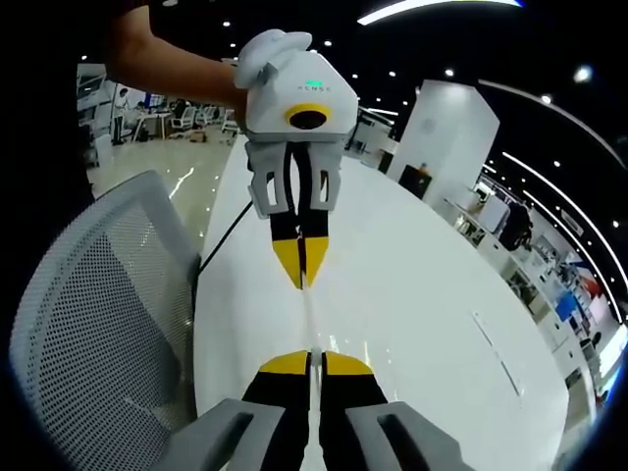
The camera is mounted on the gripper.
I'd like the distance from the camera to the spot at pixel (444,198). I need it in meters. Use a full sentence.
In this image, the depth of the spot at pixel (444,198) is roughly 2.393 meters.
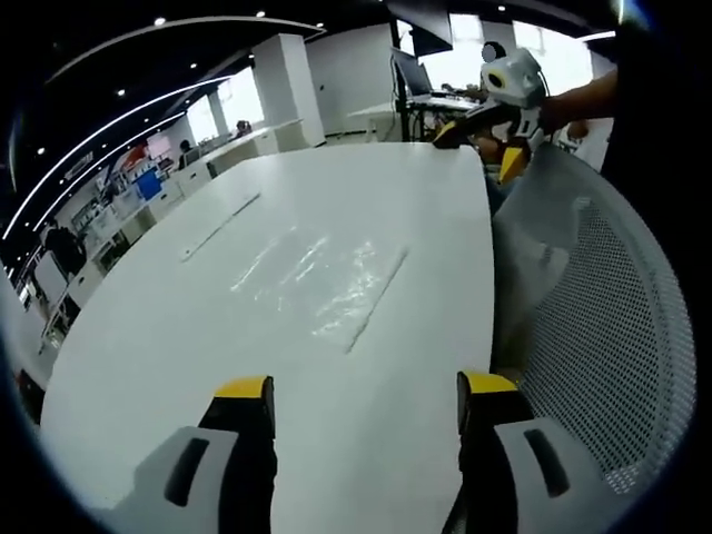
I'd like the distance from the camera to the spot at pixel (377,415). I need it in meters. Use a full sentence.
In this image, the depth of the spot at pixel (377,415) is roughly 0.176 meters.
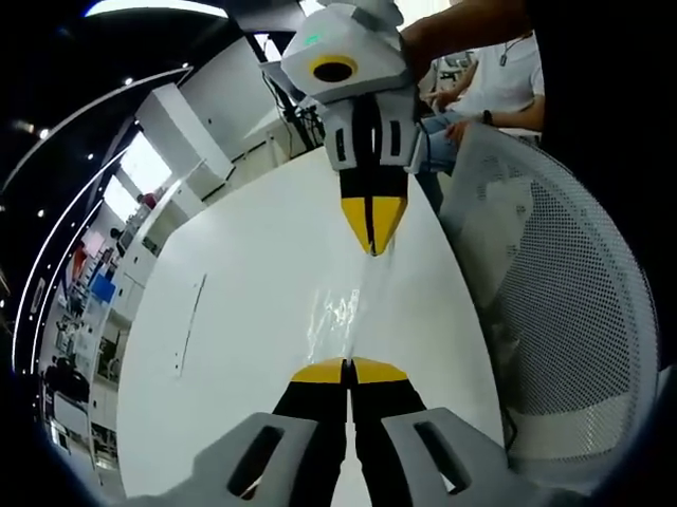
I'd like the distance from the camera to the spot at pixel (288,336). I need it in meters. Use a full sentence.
In this image, the depth of the spot at pixel (288,336) is roughly 0.326 meters.
